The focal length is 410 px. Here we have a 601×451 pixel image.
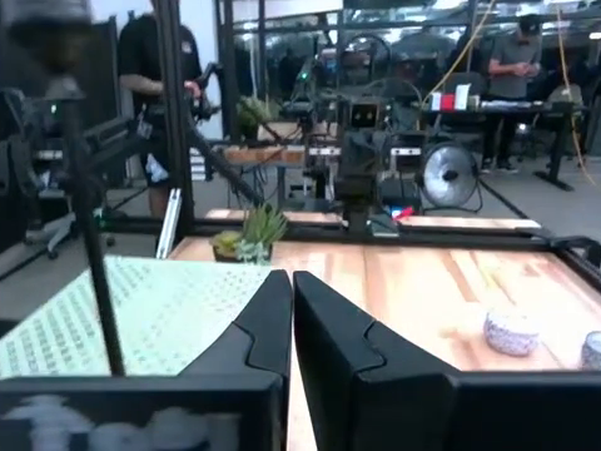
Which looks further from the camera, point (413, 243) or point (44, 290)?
point (44, 290)

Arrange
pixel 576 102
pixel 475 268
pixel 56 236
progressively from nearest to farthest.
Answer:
pixel 475 268 → pixel 56 236 → pixel 576 102

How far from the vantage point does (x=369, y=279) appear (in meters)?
0.700

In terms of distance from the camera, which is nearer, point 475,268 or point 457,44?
point 475,268

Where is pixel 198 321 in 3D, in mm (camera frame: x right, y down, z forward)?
(-87, 81, 340)

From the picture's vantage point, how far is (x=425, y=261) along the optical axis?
0.770 metres

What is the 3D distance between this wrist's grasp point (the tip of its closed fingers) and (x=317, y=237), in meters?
0.738

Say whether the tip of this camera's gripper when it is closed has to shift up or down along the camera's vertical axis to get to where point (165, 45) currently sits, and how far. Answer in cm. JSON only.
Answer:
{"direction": "up", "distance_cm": 35.2}

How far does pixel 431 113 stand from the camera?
3986 mm

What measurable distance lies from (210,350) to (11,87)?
3.535m

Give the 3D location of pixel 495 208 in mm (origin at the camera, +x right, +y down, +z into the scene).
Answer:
(1605, -142, 3554)

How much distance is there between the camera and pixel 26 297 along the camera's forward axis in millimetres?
2335

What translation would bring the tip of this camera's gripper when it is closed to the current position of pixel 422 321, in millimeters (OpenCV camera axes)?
(169, 116, 479)

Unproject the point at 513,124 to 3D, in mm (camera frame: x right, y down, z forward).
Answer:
(2271, -1082, 4586)

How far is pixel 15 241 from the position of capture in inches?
114.18

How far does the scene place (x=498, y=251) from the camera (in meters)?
0.809

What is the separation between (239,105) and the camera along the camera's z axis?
2001 millimetres

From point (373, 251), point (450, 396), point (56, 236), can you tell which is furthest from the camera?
point (56, 236)

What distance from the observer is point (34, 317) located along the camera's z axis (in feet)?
1.099

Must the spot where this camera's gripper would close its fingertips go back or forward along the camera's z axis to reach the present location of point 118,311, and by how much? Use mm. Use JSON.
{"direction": "forward", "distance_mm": 242}

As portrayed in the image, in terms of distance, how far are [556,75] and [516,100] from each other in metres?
0.561

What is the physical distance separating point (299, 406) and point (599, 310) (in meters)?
0.471

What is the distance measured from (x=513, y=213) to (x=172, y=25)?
130.70 inches

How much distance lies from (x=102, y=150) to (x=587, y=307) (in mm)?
948

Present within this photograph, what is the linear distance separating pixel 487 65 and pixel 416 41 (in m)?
0.762

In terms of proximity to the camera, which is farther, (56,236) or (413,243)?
(56,236)

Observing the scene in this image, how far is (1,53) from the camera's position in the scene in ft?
8.630
